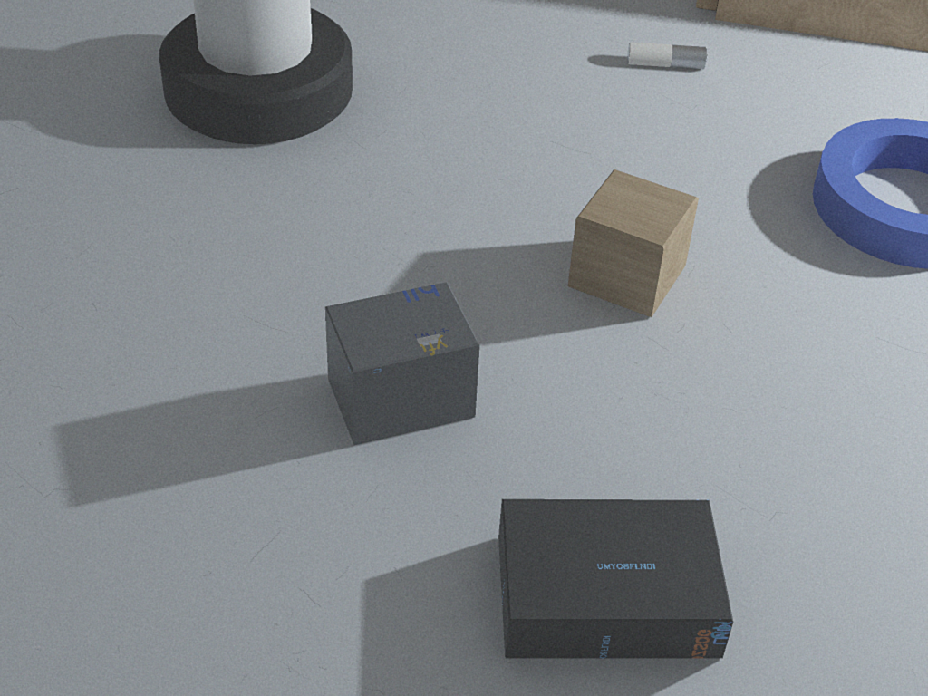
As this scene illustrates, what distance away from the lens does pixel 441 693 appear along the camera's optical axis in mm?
563

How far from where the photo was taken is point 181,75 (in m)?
0.816

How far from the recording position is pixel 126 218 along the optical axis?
0.774m

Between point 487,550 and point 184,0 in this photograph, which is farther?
point 184,0

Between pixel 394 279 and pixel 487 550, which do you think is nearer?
pixel 487 550

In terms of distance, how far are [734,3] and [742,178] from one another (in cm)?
17.9

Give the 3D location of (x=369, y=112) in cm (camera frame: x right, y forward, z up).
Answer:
(-5.8, 85.7, 14.5)

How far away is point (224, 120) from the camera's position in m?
0.814

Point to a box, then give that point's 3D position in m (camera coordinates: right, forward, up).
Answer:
(612, 579), at (0.061, 0.573, -0.096)

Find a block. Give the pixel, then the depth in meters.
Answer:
(632, 242), 0.704 meters

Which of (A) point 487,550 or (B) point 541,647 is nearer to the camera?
(B) point 541,647

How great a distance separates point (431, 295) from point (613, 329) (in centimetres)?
11.3

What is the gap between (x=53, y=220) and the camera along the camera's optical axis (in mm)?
770

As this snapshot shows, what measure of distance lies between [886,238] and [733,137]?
13.2 cm

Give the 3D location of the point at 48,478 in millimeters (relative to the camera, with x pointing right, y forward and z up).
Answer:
(-190, 637, -60)

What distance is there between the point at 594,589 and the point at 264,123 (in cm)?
37.8

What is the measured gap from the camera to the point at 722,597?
0.568m

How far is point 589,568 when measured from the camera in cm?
57.7

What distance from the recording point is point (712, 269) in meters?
0.761
